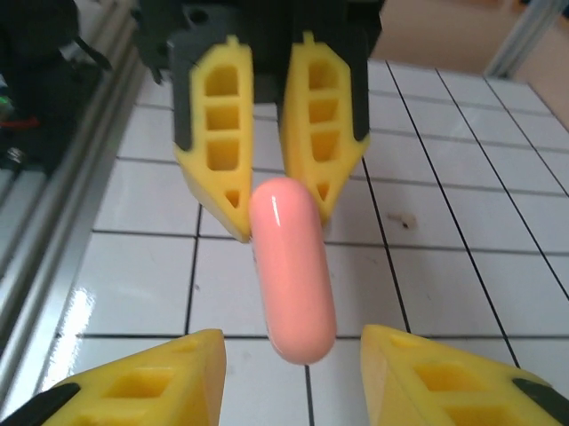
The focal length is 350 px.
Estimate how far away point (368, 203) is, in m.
0.416
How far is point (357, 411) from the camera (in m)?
0.275
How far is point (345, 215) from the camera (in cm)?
39.9
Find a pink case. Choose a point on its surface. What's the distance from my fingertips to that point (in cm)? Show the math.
Where the fingertips would meet: pixel (292, 346), depth ≈ 9.3 cm
Pink case: pixel (292, 266), depth ≈ 10.0 cm
Forward = object depth − fingertip depth = 10.0 − 9.3 = 0.7 cm
Right of the fingertips ≈ 0.0 cm
Down from the fingertips ≈ -2.0 cm
Straight-line distance = √(forward² + right² + down²) = √(0.7² + 0.0² + (-2.0)²) = 2.1 cm
